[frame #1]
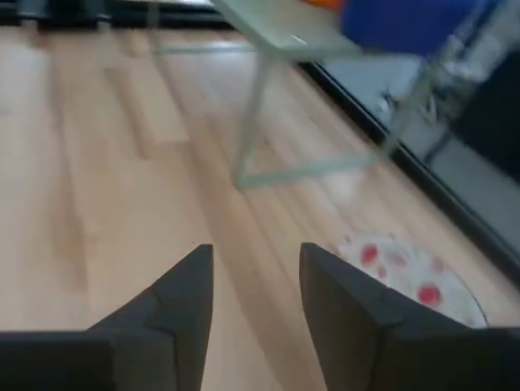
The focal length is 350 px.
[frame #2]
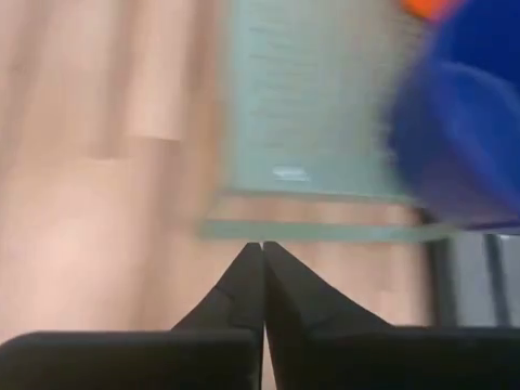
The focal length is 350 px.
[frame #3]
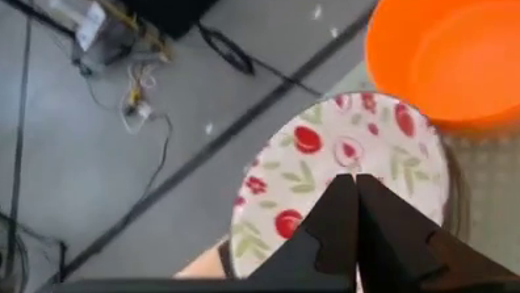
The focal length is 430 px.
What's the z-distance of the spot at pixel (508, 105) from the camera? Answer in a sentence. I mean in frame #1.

Measured from the camera, the spot at pixel (508, 105) is 216.2 cm away.

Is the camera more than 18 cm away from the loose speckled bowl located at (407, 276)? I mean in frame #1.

yep

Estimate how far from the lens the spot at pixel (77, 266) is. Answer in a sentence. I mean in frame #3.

The range from the camera to the spot at pixel (77, 266) is 220.8 cm.

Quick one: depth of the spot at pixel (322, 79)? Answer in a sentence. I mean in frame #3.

The spot at pixel (322, 79) sits 166.4 cm from the camera.

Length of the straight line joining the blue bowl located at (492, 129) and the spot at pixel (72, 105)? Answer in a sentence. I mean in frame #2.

Measured point to point, the blue bowl located at (492, 129) and the spot at pixel (72, 105) are 30.9 cm apart.

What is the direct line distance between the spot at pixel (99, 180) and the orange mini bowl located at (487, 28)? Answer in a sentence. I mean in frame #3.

The Euclidean distance from the spot at pixel (99, 180) to the orange mini bowl located at (487, 28) measures 237.2 cm.

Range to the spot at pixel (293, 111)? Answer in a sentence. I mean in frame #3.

From where the picture was taken, the spot at pixel (293, 111) is about 170.2 cm away.

